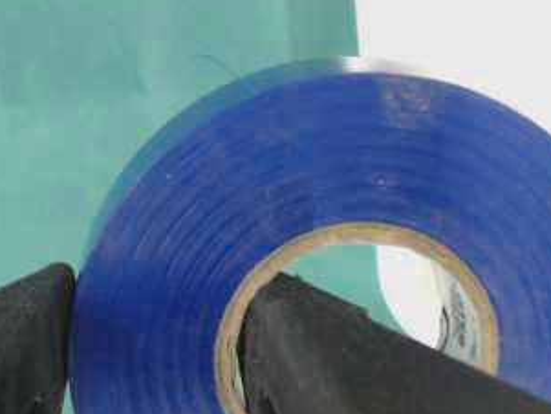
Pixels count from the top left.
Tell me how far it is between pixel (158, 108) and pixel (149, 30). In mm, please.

24

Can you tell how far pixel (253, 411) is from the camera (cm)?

14.8

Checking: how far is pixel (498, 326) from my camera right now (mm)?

149

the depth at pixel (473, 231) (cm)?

14.5

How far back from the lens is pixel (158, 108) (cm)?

36.6

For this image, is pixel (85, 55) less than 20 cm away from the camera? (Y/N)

N

